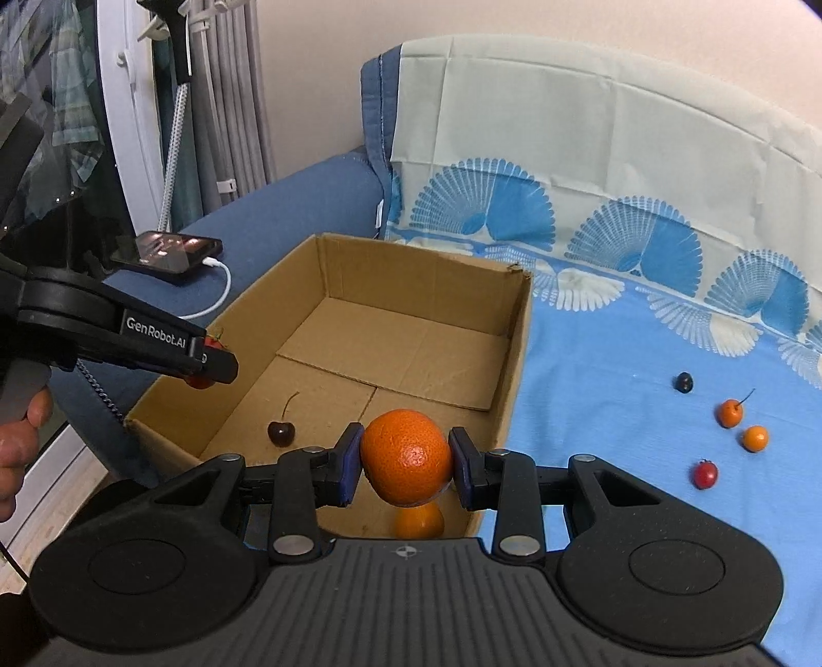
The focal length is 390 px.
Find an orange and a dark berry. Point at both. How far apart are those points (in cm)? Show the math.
Orange: pixel (406, 456), depth ≈ 11.5 cm
Dark berry: pixel (683, 381), depth ≈ 41.3 cm
Gap in the image plane ≈ 36.6 cm
Depth gap = 41.3 − 11.5 = 29.8 cm
Straight-line distance = √(gap in the image plane² + depth gap²) = √(36.6² + 29.8²) = 47.2 cm
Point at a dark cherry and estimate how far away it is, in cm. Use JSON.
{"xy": [280, 433], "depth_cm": 34.2}
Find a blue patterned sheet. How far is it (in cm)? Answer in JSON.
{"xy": [616, 369], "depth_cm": 45.8}
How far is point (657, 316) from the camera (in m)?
0.533
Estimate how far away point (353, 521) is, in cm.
30.1
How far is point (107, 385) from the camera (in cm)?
26.5
